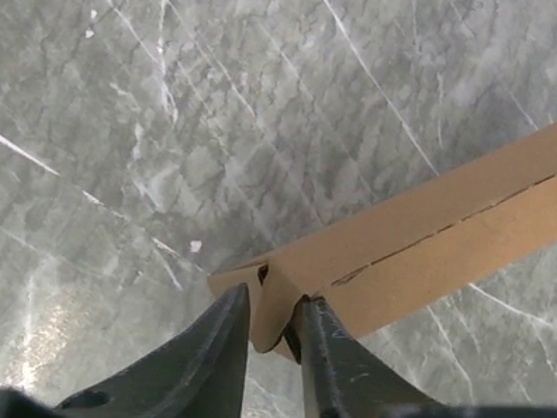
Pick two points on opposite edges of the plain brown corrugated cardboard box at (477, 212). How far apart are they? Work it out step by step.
True size: about 3.4 cm
Opposite edges: (457, 167), (501, 266)
Size in pixels = sqrt((501 - 457)^2 + (266 - 167)^2) = 108 px
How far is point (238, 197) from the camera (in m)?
0.293
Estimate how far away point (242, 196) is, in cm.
29.3
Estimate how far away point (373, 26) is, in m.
0.323
